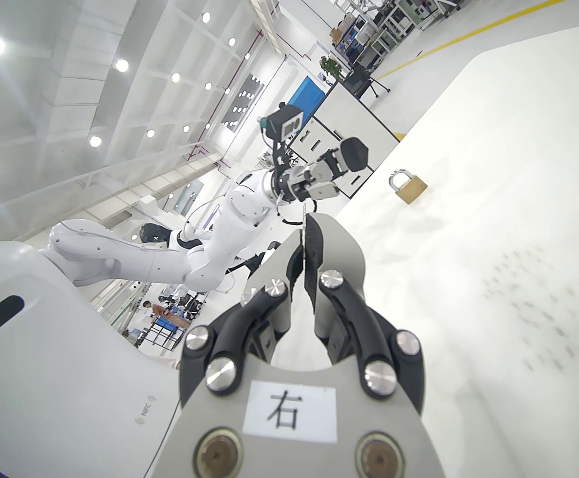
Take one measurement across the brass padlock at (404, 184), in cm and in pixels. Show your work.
Actual size: about 4.1 cm
Edges: (396, 194), (413, 175)
Apparent size = sqrt((413 - 396)^2 + (194 - 175)^2) = 25 px
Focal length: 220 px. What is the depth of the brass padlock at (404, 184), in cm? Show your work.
Depth = focal length * actual size / apparent size = 220 * 4.1 / 25 = 36.1 cm
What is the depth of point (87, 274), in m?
0.425
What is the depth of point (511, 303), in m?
0.172
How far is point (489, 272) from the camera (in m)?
0.201
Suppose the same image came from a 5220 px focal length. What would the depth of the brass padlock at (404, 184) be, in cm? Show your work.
Depth = focal length * actual size / apparent size = 5220 * 4.1 / 25 = 856.1 cm
